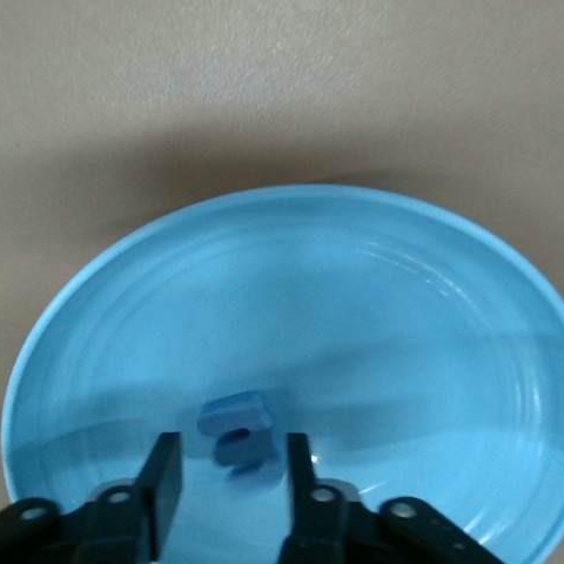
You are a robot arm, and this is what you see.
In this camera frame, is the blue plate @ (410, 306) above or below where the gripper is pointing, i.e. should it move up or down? Up.
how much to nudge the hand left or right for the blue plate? Right: 5.8 cm.
